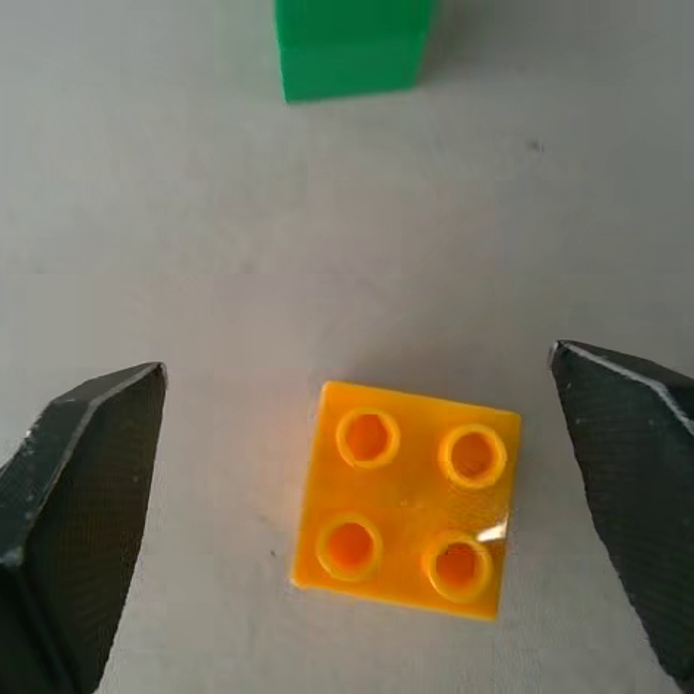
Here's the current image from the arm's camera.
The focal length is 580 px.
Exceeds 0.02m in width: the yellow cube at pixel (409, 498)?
yes
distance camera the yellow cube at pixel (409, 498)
Roughly 9.7cm.
